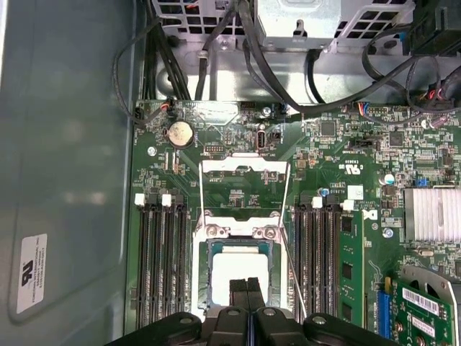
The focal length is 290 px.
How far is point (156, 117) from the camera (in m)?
0.240
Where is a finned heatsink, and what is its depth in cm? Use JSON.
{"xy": [433, 209], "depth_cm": 22.6}
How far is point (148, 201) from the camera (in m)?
0.215
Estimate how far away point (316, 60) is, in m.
0.259
